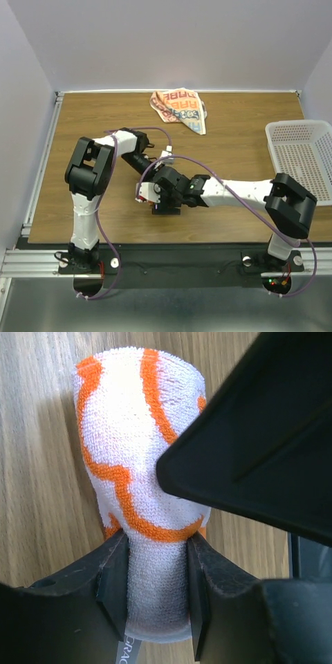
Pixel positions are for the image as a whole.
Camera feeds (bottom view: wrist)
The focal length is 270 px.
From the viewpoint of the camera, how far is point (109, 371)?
105 mm

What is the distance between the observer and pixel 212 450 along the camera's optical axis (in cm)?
8.7

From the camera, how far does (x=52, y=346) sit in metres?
0.134

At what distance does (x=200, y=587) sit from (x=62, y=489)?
89mm

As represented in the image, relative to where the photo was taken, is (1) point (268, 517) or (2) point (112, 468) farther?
(2) point (112, 468)

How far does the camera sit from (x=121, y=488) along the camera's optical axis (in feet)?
0.366

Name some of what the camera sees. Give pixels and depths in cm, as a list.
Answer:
- rolled towel (127, 436): 10.8 cm

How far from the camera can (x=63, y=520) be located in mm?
138

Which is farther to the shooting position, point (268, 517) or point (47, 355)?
point (47, 355)

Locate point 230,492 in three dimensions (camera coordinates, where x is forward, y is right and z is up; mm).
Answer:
(84, 20, 2)

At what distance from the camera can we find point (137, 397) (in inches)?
4.22

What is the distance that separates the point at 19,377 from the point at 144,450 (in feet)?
0.237

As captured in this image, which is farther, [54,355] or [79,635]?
[54,355]

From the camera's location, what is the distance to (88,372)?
106 millimetres

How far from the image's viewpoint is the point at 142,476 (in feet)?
0.361

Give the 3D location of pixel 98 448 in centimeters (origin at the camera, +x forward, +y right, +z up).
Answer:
(11.0, -2.8, 2.0)

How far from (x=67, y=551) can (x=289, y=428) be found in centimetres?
11.8
